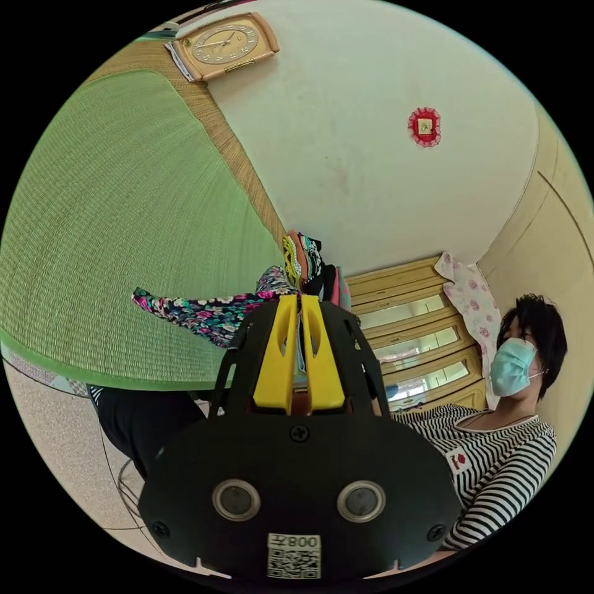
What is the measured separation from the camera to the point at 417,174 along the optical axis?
33.58 inches

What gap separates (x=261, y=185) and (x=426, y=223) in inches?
57.45

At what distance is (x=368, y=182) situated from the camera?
94.6 cm

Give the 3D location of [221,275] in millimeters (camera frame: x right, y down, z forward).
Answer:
(-218, -76, 453)

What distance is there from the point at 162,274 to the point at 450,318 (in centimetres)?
226.8

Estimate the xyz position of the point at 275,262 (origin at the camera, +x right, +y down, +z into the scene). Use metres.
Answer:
(-0.134, -0.222, 0.924)

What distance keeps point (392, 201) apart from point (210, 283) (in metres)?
1.364

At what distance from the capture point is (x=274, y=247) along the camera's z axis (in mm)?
951

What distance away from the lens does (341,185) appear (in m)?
0.976

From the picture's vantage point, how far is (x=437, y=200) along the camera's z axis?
1.038 m

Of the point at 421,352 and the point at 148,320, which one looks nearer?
the point at 148,320

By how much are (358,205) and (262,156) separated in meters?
0.747

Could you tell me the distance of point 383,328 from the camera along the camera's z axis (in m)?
1.701

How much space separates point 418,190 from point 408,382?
5.652ft

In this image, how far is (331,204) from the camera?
1.112m

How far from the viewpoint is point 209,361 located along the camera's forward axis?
0.328m

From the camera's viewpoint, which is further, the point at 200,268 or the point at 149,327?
the point at 200,268

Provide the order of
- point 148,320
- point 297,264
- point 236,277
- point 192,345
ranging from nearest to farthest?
point 148,320
point 192,345
point 236,277
point 297,264

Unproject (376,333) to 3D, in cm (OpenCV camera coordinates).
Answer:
(79.9, 31.2, 171.0)

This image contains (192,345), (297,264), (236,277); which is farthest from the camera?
(297,264)

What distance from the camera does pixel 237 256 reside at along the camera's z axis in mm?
560

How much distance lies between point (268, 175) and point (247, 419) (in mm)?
1156

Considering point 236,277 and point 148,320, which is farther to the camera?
point 236,277
